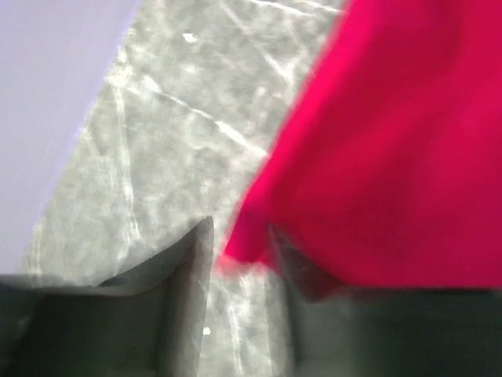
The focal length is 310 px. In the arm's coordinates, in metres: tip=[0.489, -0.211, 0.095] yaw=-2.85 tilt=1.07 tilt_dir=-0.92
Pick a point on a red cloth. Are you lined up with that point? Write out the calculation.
Red cloth: at (380, 177)
Spot straight below the gripper: (300, 224)
Gap right in the picture ≈ 0.056 m
Gap up in the picture ≈ 0.027 m
Picture right, in the arm's axes = (cos(yaw), sin(yaw)) = (cos(-2.85), sin(-2.85)) = (-0.958, -0.287)
Picture up, in the arm's axes = (-sin(yaw), cos(yaw)) = (0.287, -0.958)
Move = gap right × picture right + gap up × picture up = 0.056 × (-0.958, -0.287) + 0.027 × (0.287, -0.958) = (-0.046, -0.042) m
Goal = tip + move = (0.489, -0.211) + (-0.046, -0.042) = (0.443, -0.253) m
Distance to move = √((-0.046)² + (-0.042)²) = 0.062 m
Lined up (within 0.02 m)? 0.062 ≥ 0.02, so no
